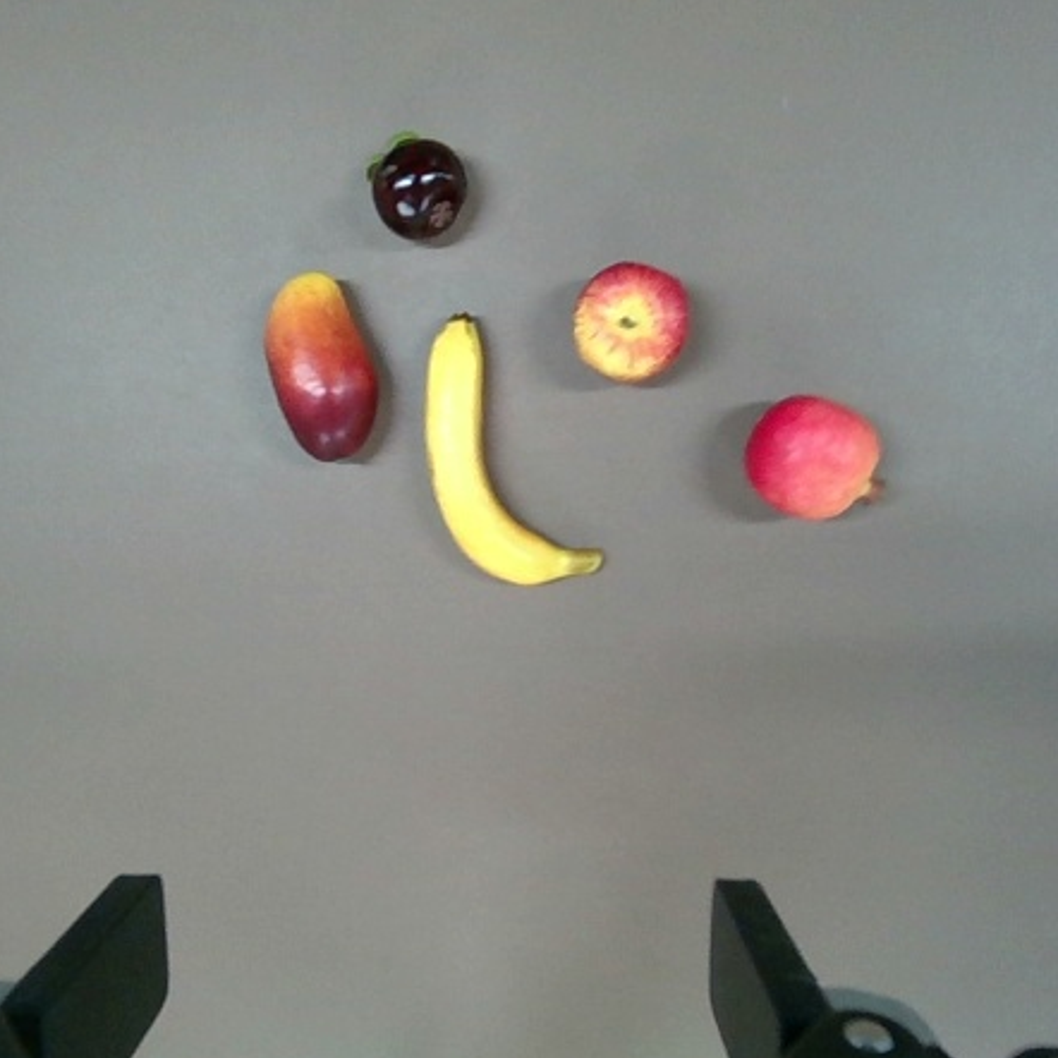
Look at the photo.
the apple located at column 635, row 305 span across: 7 cm
depth at the apple located at column 635, row 305: 55 cm
camera range to the banana: 62 cm
